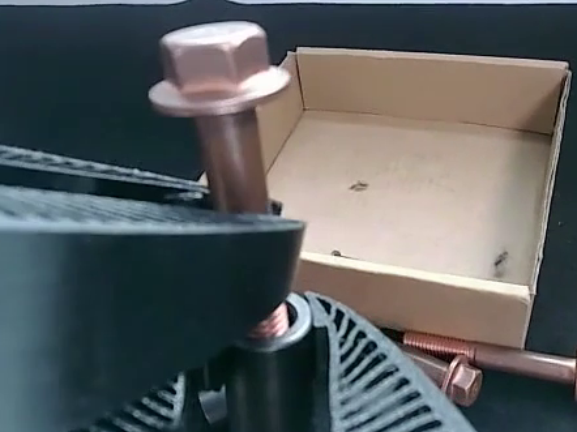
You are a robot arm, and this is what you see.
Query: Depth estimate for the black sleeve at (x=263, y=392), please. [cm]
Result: 11.8 cm
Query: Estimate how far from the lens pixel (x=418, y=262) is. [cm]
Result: 29.5 cm
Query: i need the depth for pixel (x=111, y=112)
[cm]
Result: 46.2 cm
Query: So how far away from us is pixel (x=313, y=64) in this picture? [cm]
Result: 36.5 cm
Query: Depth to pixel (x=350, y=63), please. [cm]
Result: 35.6 cm
